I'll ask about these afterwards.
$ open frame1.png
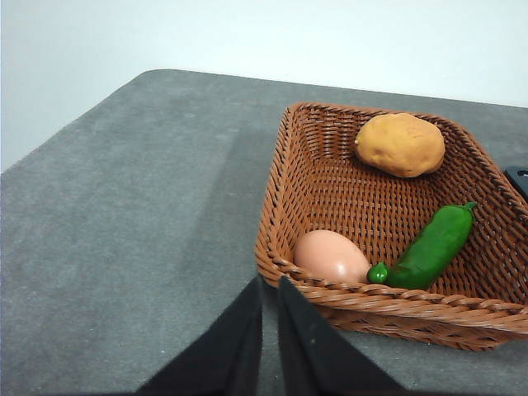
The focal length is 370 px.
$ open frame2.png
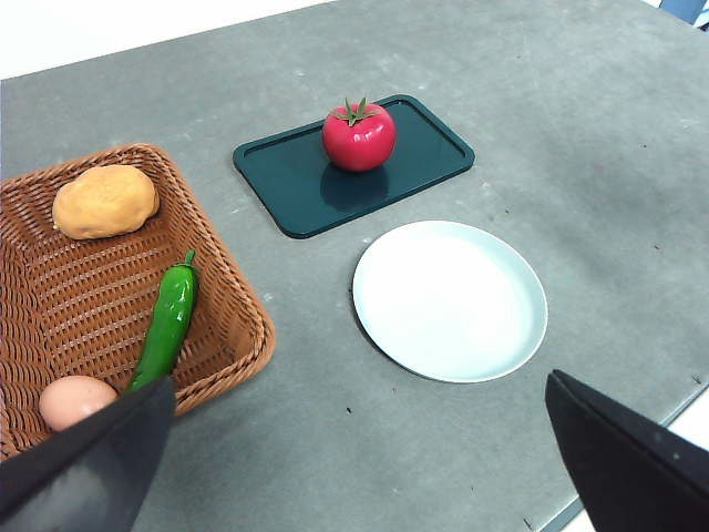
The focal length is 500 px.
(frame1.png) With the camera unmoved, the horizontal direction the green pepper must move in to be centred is left.
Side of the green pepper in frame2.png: left.
